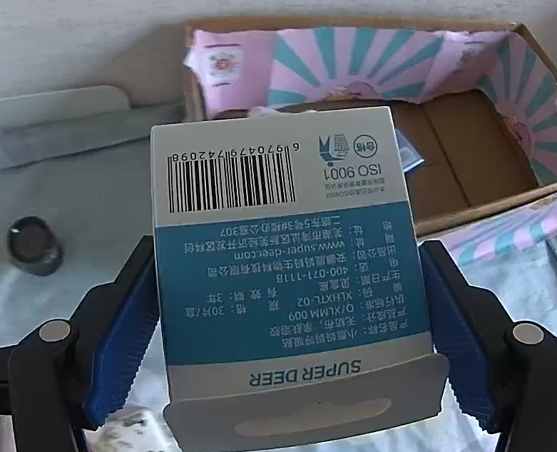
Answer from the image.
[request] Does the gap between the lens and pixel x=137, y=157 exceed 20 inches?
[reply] No
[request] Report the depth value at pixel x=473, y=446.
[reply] 0.245 meters
